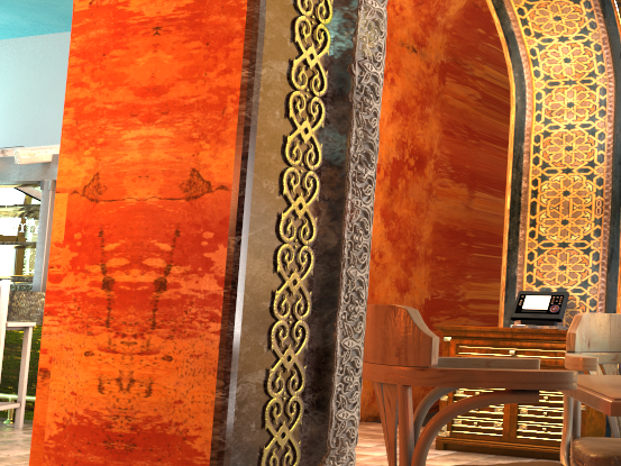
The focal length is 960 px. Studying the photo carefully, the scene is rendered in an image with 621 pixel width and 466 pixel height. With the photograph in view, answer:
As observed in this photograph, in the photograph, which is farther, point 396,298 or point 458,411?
point 396,298

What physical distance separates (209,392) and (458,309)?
7.73 m

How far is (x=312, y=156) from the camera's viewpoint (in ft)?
15.1

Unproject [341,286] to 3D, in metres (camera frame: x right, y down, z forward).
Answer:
(0.16, 0.25, 4.63)

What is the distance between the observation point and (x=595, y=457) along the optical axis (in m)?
3.25

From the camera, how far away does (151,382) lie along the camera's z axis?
4493 mm

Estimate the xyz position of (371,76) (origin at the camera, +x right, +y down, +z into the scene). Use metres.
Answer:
(0.28, -0.76, 4.80)

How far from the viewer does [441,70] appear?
1136 centimetres

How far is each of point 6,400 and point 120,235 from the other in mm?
6543

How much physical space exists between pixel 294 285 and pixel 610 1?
4344 millimetres

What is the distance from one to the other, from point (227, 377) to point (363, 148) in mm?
1242

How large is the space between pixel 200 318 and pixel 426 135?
23.4 feet

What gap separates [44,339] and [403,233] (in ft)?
20.5

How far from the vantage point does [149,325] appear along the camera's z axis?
4531 millimetres

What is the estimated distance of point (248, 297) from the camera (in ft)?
14.2

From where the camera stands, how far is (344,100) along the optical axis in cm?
479

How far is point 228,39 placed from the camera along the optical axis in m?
4.43

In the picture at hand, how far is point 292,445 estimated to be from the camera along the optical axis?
453 centimetres

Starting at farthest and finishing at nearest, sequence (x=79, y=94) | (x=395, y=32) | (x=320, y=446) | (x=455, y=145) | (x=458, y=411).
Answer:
(x=455, y=145)
(x=395, y=32)
(x=79, y=94)
(x=320, y=446)
(x=458, y=411)

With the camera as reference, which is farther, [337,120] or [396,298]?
[396,298]

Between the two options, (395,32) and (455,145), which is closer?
(395,32)

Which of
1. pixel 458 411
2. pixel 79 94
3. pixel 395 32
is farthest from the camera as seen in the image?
pixel 395 32

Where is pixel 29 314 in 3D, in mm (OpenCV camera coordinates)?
(-2508, 781, 10335)
